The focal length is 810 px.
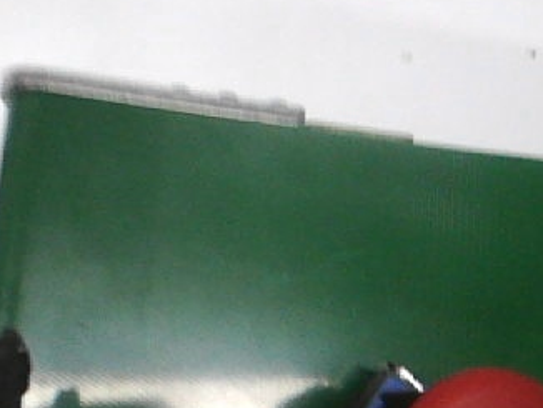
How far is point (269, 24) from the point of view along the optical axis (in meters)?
0.313

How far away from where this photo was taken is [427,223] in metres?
0.228

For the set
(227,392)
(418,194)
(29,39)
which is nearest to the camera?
(227,392)

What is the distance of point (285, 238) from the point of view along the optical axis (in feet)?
0.726

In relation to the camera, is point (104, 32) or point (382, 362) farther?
point (104, 32)

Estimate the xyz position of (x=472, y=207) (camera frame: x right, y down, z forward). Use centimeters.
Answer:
(5.8, 0.1, 23.2)

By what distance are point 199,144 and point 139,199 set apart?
22 mm

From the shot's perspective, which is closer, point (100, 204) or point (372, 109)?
point (100, 204)

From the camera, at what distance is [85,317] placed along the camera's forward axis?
0.686 ft

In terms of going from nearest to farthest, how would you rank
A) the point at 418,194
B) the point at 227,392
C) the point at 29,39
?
the point at 227,392 → the point at 418,194 → the point at 29,39

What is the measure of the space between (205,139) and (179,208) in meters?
0.021

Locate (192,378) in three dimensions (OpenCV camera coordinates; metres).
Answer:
(-0.020, 0.044, 0.209)

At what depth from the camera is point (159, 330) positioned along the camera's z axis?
0.211m

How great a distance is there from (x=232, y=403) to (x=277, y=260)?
0.039 meters

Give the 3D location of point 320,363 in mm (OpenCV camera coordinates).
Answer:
(13, 42, 215)

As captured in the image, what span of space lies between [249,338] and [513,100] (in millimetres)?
167

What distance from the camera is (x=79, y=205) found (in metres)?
0.215

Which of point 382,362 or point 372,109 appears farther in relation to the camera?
point 372,109

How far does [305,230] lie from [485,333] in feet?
0.190

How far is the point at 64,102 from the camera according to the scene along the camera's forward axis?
22.0cm

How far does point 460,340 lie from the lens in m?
0.222

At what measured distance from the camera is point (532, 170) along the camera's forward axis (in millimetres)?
237

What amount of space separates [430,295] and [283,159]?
56 mm
